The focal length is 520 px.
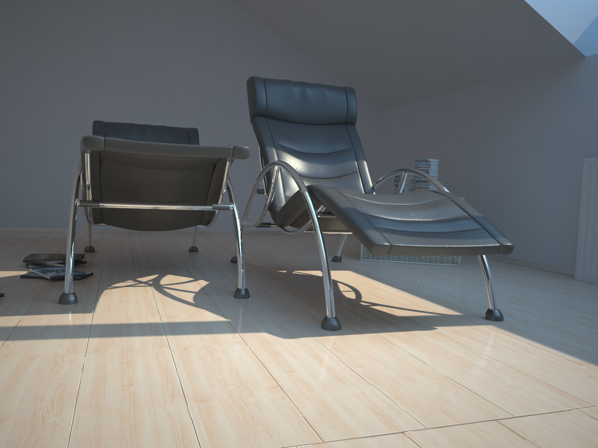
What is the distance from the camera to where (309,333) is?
190 cm

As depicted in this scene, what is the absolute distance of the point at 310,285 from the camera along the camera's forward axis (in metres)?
2.85

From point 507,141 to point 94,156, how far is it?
324 cm

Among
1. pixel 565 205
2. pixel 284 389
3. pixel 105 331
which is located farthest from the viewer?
pixel 565 205

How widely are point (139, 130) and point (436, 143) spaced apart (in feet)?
9.56

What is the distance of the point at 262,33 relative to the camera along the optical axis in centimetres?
570

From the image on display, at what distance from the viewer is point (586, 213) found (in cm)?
335

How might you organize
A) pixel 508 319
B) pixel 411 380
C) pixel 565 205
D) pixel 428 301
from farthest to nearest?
1. pixel 565 205
2. pixel 428 301
3. pixel 508 319
4. pixel 411 380

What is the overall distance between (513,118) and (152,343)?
139 inches

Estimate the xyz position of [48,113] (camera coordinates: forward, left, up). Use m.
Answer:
(5.06, 2.45, 1.08)

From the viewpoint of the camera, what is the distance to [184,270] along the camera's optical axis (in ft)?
10.4

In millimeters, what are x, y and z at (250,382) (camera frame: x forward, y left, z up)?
(1395, 131, -429)

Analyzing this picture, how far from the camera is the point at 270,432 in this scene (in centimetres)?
112

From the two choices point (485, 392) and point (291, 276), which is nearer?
point (485, 392)

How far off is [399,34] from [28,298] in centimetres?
358

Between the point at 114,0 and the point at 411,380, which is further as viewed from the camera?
the point at 114,0

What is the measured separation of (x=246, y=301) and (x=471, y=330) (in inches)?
38.8

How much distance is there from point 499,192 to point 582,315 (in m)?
2.07

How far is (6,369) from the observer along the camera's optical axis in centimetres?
142

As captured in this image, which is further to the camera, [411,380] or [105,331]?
[105,331]

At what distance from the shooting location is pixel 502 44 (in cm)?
386

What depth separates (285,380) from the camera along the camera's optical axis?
1.42m

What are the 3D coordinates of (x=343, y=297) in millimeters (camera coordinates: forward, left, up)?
(2557, -221, -365)
